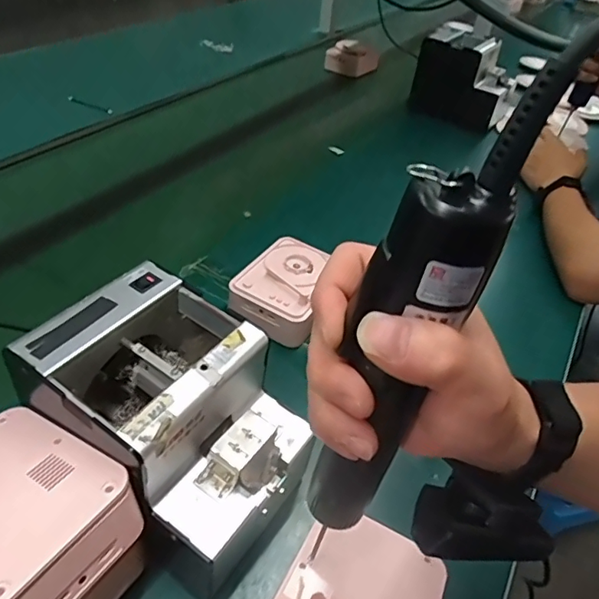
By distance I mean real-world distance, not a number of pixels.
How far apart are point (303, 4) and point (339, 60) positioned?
388 mm

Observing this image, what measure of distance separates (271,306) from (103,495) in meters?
0.284

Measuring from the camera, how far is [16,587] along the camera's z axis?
25.4cm

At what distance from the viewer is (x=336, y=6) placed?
1.442 metres

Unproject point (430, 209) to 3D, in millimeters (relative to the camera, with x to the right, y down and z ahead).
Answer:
(42, -29, 166)

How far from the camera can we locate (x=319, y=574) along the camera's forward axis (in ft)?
1.133

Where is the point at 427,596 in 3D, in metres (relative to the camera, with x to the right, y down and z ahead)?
(0.085, 0.198, 0.343)

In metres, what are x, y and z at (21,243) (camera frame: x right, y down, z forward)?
(-0.348, -0.070, 0.642)

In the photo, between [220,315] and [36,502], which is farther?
[220,315]

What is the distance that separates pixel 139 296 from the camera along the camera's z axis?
0.377m

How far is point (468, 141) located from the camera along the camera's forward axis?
1.104 metres

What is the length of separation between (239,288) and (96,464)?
274 mm

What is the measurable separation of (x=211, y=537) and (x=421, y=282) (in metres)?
0.240

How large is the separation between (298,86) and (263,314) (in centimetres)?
89.8

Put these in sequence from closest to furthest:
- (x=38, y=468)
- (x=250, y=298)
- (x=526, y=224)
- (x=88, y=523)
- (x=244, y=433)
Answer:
(x=88, y=523), (x=38, y=468), (x=244, y=433), (x=250, y=298), (x=526, y=224)

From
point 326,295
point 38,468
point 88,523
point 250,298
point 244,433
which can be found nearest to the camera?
point 326,295

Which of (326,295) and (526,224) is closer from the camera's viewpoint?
(326,295)

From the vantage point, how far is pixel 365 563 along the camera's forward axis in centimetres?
35.6

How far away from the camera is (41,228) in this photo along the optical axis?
683 millimetres

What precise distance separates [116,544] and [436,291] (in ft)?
0.810

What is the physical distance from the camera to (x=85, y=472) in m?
0.307

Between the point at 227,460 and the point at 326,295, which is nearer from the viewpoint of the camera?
the point at 326,295

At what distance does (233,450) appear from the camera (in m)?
0.345
